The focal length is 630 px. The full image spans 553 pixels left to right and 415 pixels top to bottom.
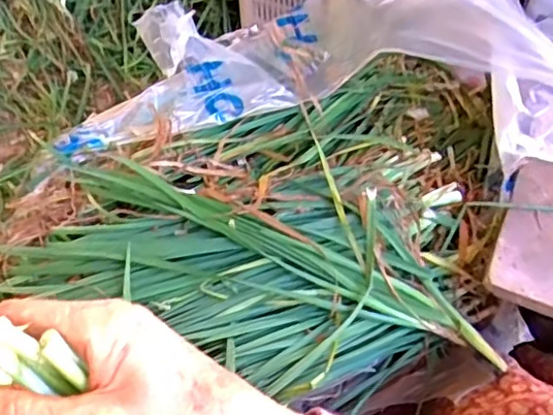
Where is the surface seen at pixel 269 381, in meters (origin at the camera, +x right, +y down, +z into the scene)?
(-0.005, 0.133, 0.474)

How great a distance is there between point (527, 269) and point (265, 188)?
0.235 metres

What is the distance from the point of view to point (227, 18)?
4.238 feet

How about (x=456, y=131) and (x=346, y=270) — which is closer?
(x=346, y=270)

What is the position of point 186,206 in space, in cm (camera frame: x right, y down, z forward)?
(-7.9, 0.0, 54.0)

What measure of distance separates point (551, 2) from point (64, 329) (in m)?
1.047

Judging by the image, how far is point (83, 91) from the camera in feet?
4.155

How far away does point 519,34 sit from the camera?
59.6cm

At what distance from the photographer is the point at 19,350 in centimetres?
23.3

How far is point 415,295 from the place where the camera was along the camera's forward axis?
0.535 metres

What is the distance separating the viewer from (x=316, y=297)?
0.516m

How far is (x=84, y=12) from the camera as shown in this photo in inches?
53.08

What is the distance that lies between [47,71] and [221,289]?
933mm

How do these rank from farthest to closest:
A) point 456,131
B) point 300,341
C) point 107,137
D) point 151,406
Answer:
point 456,131, point 107,137, point 300,341, point 151,406

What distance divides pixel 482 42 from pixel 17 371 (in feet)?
1.812

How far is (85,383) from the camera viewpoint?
232 millimetres

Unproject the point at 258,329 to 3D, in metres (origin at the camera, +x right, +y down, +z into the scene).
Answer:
(-0.015, 0.098, 0.500)

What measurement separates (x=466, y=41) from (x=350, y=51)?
0.145 m

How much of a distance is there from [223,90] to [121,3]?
75.7cm

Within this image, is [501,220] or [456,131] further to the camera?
[456,131]

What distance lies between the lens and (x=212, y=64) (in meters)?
0.704

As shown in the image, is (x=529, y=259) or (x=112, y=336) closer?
(x=112, y=336)

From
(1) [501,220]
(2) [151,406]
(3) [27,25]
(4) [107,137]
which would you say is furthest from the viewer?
(3) [27,25]
